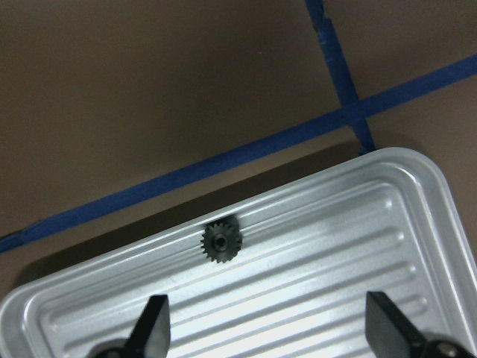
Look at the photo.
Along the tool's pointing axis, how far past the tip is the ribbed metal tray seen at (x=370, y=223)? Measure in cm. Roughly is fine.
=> ~4 cm
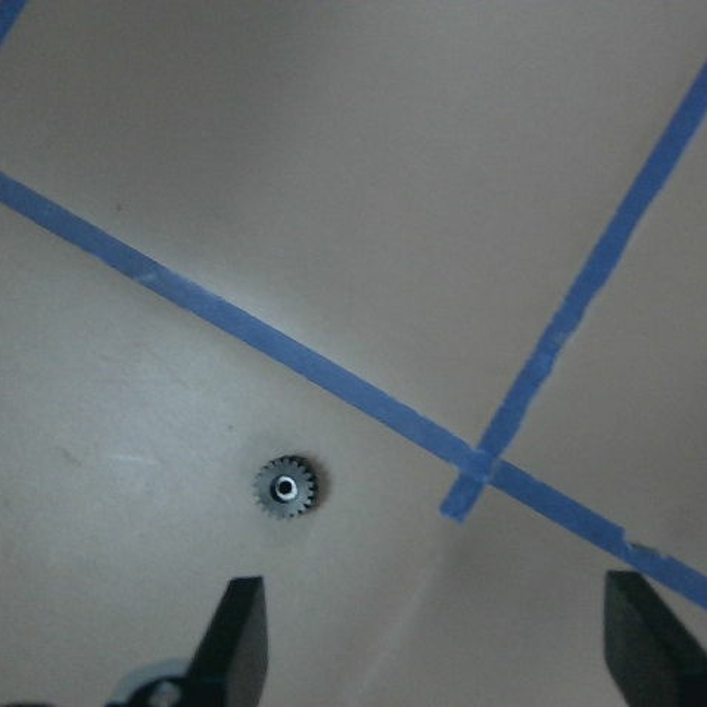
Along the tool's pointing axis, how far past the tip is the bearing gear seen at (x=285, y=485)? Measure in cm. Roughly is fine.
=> ~8 cm
